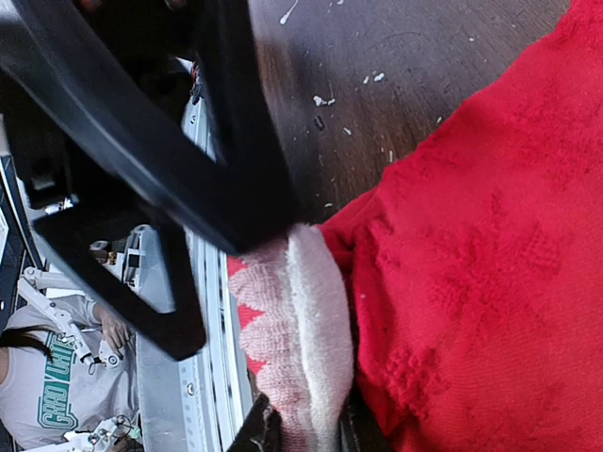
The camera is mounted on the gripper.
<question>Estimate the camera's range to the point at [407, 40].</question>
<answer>around 9.4 cm</answer>
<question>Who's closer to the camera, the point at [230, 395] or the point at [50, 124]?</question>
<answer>the point at [50, 124]</answer>
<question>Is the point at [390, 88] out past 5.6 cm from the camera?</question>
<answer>yes</answer>
